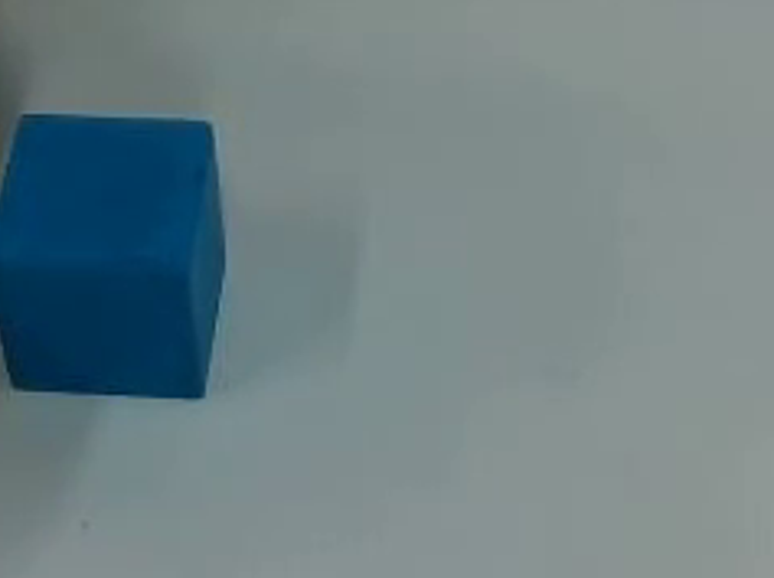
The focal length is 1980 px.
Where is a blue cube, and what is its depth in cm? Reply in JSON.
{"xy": [102, 259], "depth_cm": 46.0}
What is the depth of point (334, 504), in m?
0.473
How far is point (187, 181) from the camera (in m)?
0.475
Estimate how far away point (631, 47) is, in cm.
56.8
